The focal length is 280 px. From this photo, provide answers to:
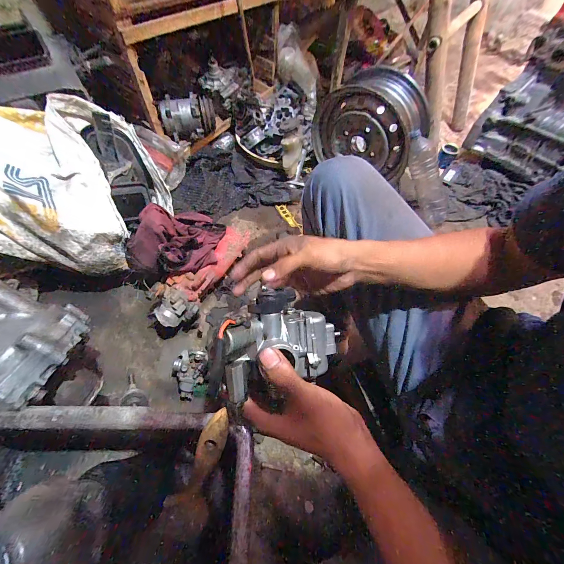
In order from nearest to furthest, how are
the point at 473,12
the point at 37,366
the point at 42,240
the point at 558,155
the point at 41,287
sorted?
1. the point at 37,366
2. the point at 42,240
3. the point at 41,287
4. the point at 558,155
5. the point at 473,12

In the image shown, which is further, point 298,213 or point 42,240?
point 298,213

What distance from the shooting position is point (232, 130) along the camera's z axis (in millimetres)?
1094

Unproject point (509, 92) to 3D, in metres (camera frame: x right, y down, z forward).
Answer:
(0.750, -0.622, 0.913)

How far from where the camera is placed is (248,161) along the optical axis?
42.48 inches

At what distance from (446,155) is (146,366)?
1280 millimetres

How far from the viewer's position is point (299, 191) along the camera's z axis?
1006mm

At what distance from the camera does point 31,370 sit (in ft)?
1.32

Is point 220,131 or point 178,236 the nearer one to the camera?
point 178,236

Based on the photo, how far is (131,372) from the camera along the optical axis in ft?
2.40

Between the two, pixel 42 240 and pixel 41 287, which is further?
pixel 41 287

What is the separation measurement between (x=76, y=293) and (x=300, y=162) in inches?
32.96

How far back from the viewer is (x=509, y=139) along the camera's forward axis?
3.088ft

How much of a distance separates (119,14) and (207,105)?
354 mm

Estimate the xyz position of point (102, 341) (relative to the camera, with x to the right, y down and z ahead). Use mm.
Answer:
(-506, 166, 780)

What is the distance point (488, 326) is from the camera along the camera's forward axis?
0.40 meters

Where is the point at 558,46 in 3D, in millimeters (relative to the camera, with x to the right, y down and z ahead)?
(801, -682, 804)

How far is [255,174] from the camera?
1.07 metres

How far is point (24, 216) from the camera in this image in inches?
24.14

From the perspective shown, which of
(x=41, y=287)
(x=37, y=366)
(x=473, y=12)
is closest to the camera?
(x=37, y=366)

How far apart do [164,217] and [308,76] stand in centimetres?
85.4

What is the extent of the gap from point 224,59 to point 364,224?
3.231 ft

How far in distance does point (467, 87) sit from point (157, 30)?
119.0cm
